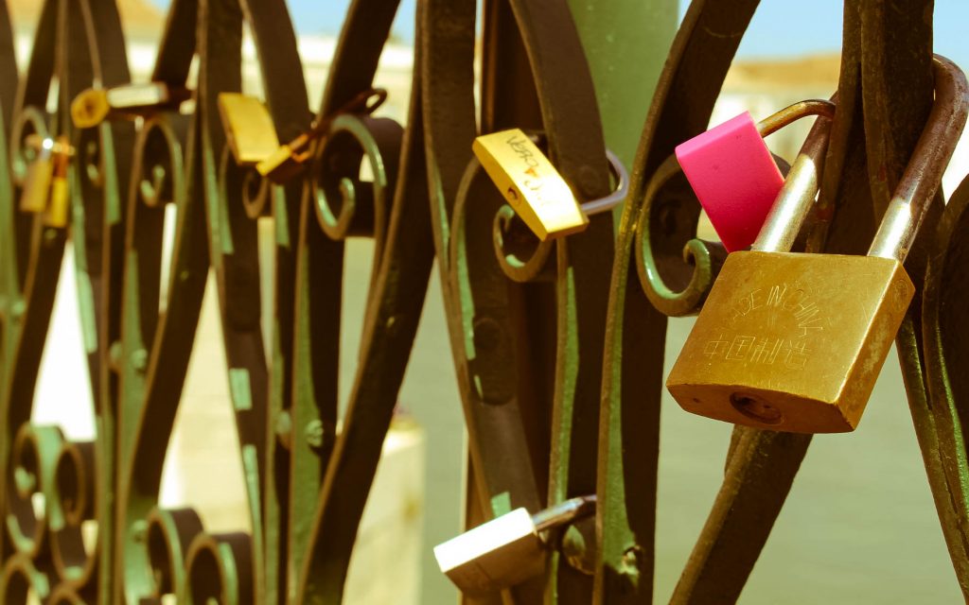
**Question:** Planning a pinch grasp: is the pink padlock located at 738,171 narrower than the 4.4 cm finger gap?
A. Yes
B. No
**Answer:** A.

